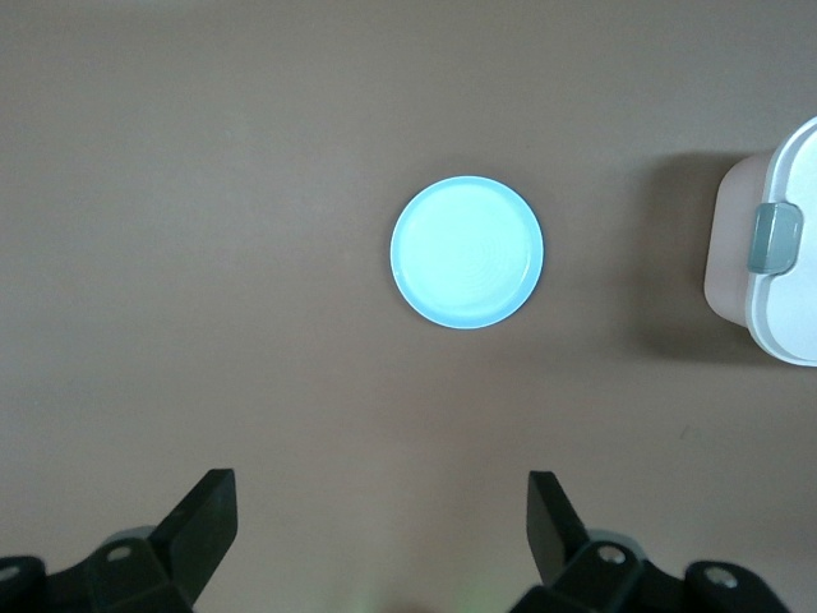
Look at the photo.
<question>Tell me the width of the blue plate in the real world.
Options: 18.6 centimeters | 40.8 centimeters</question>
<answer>18.6 centimeters</answer>
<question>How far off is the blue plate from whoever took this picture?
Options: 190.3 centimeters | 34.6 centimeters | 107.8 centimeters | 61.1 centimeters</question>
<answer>61.1 centimeters</answer>
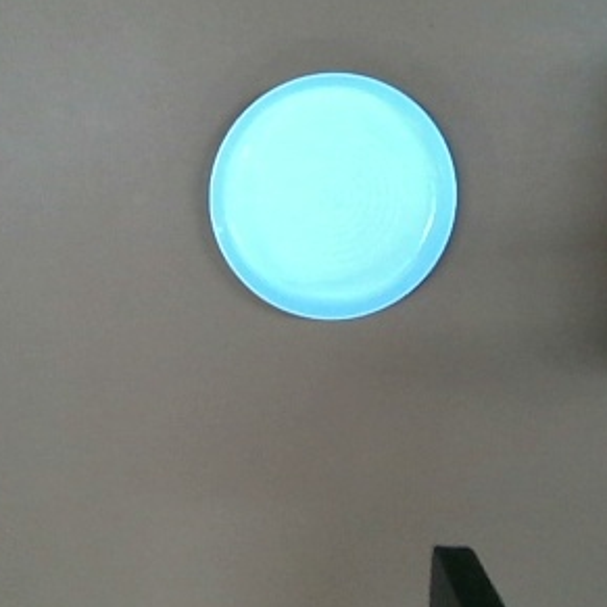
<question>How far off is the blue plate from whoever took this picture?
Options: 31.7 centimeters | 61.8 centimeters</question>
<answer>61.8 centimeters</answer>
